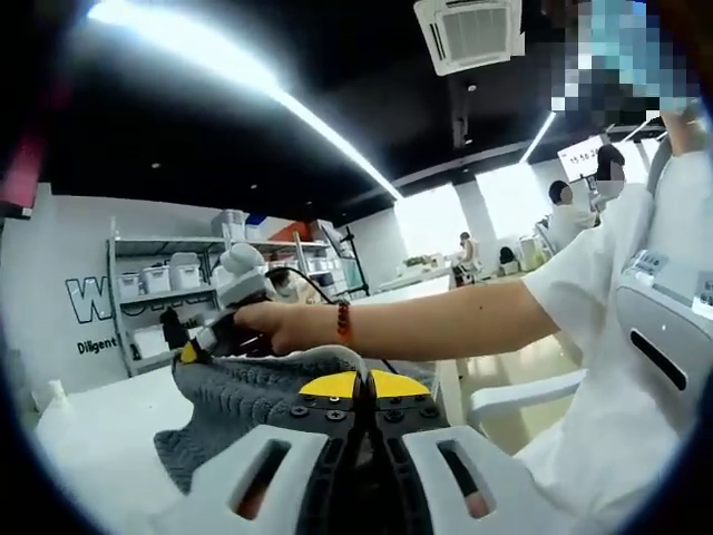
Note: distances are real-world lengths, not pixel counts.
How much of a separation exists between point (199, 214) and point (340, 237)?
2.22 meters

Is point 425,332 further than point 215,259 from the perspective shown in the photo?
No

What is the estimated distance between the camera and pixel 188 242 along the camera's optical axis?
2059mm

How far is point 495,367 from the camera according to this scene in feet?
5.30

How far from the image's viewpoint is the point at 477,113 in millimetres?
2897

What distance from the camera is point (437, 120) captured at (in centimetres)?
306.5

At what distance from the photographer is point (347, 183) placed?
4.39m

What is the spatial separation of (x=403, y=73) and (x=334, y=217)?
4185 mm

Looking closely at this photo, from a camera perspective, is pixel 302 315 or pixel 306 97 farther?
pixel 306 97

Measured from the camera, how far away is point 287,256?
417.5 cm

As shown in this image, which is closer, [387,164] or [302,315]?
[302,315]

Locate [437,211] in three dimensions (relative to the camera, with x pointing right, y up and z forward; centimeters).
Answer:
(199.6, 144.4, 579.2)

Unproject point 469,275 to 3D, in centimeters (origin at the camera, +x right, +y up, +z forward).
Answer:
(205.3, -17.1, 410.4)

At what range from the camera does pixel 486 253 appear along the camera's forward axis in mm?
5346

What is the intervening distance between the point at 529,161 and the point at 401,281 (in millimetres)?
5207

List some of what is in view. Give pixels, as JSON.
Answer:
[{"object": "grey knitted towel", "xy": [251, 396]}, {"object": "beaded bracelet", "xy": [343, 321]}]

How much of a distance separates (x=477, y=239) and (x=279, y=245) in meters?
4.65

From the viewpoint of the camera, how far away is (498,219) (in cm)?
517.4
